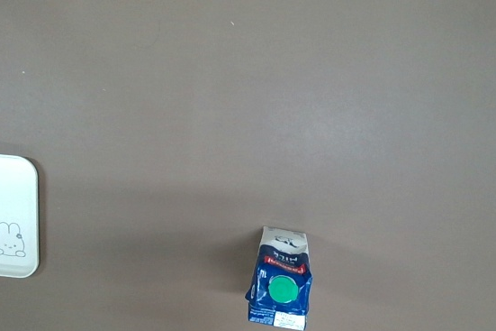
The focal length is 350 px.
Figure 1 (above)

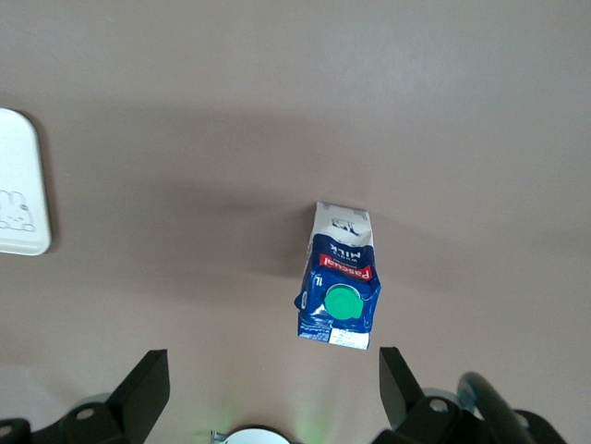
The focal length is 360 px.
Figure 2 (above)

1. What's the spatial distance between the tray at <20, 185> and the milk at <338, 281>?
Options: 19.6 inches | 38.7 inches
19.6 inches
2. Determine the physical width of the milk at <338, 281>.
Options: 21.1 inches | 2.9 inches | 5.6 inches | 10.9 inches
2.9 inches
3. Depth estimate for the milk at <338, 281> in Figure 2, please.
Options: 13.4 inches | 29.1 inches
13.4 inches
